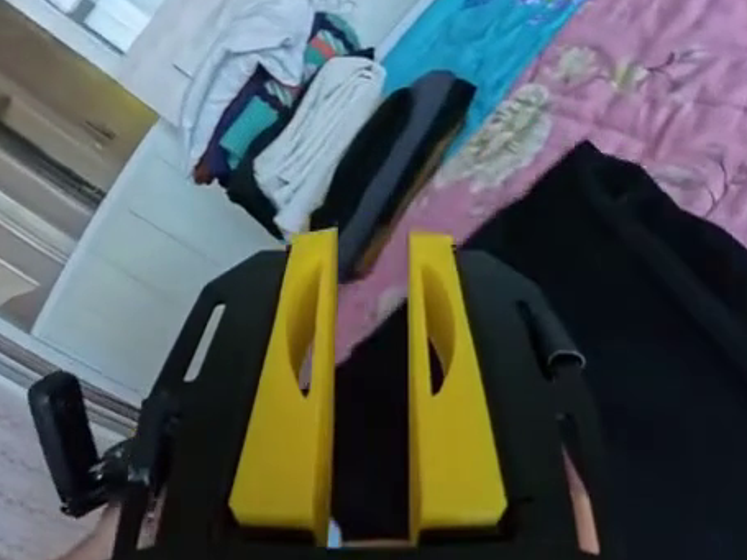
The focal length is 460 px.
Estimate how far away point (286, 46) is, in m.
0.726
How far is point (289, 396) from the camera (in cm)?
7.5
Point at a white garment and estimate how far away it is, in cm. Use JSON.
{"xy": [296, 166], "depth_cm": 78.3}
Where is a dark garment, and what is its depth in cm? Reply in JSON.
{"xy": [739, 434], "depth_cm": 22.0}
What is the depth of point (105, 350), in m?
1.488
